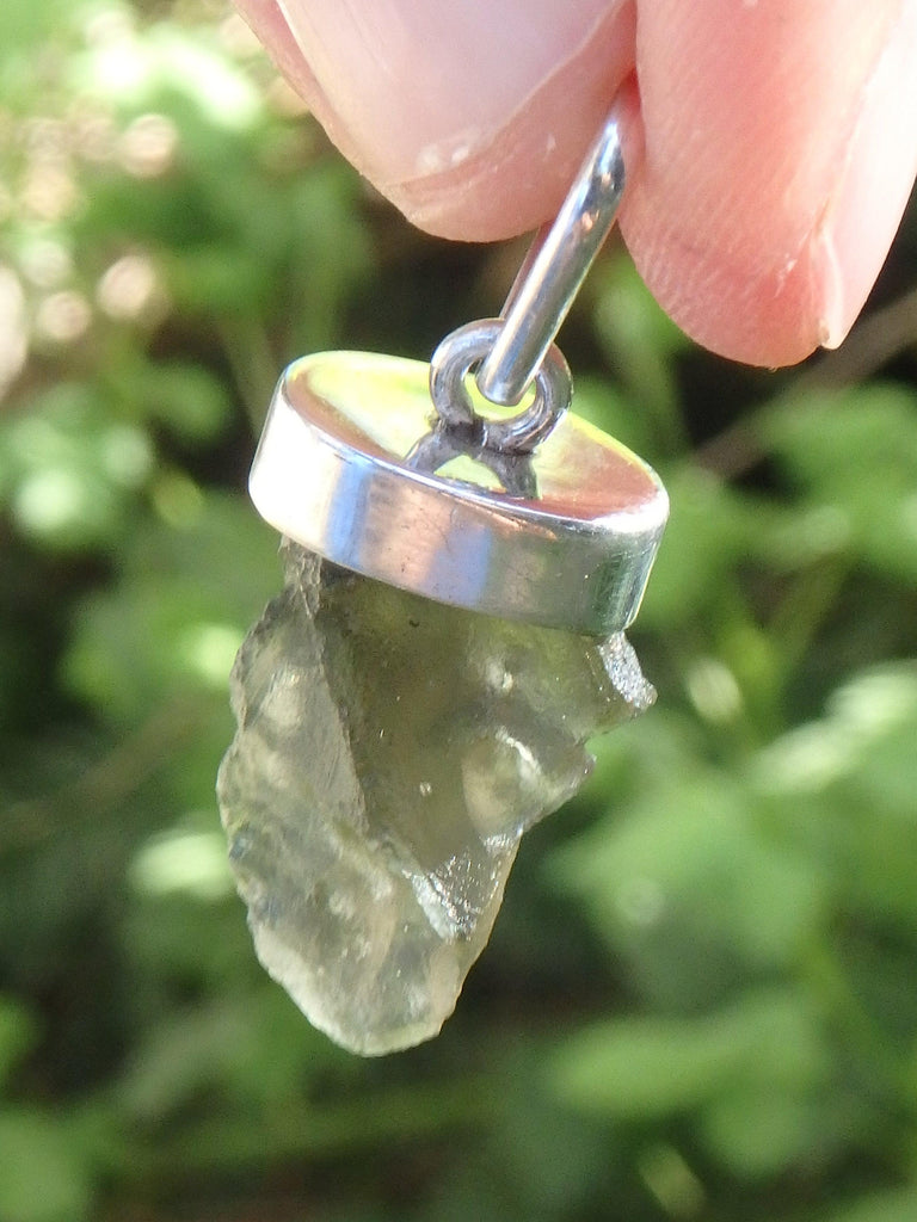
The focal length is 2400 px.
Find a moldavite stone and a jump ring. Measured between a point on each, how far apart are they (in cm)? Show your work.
Moldavite stone: pixel (398, 788), depth ≈ 6.4 cm
Jump ring: pixel (463, 407), depth ≈ 6.4 cm
Difference in the image plane ≈ 1.0 cm
Depth difference = 6.4 - 6.4 = 0.0 cm
Total distance = √(difference in the image plane² + depth difference²) = √(1.0² + 0.0²) = 1.0 cm
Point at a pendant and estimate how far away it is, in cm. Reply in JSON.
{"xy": [430, 647], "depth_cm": 6.3}
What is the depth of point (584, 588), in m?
0.059
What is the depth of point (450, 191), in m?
0.064
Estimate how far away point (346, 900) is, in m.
0.065
